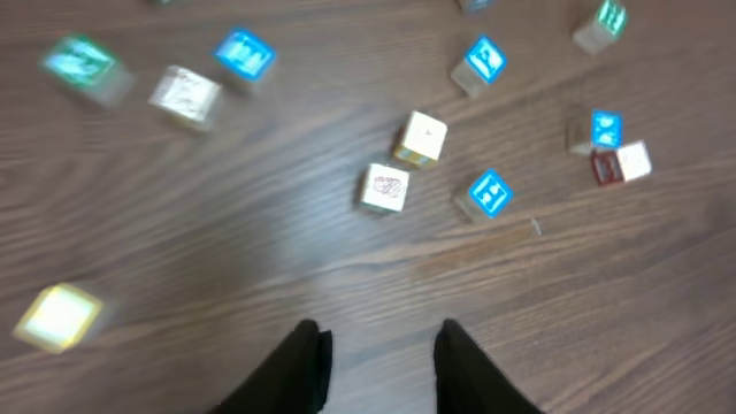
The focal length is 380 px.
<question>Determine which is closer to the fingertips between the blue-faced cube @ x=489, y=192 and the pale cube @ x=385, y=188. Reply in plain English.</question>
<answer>The answer is the pale cube.</answer>
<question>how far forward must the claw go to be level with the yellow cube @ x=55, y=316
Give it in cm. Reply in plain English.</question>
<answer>Roughly 10.1 cm.</answer>
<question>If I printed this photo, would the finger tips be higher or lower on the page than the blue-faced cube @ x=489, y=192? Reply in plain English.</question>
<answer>The finger tips are lower in the photo.</answer>
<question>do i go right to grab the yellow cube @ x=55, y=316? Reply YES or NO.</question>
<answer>NO</answer>
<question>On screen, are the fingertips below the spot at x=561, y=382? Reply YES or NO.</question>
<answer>NO.</answer>
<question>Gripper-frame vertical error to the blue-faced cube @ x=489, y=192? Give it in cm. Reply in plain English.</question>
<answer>It's 4.9 cm down in the gripper's frame.</answer>
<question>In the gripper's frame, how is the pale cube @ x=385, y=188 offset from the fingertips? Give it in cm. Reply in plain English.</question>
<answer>The gripper should go 1.3 cm right, 3.8 cm down and 18.8 cm forward.</answer>
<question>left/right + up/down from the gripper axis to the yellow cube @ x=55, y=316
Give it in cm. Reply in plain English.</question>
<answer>It's 18.9 cm left and 8.6 cm down.</answer>
